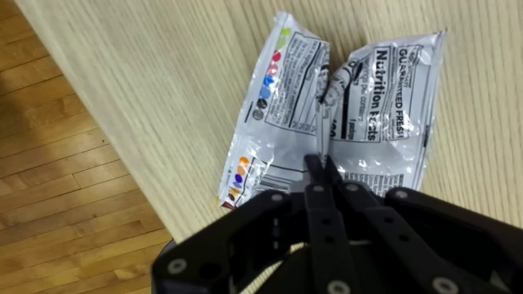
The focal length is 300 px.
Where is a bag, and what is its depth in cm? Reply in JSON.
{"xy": [282, 148], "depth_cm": 17.1}
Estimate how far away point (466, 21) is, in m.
0.164
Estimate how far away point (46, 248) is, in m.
1.130
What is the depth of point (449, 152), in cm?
19.5
